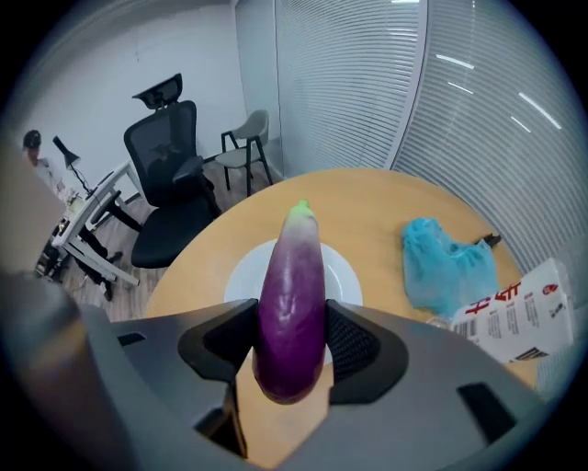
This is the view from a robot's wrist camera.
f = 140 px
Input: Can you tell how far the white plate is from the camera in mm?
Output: about 166 mm
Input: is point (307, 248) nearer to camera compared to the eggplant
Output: no
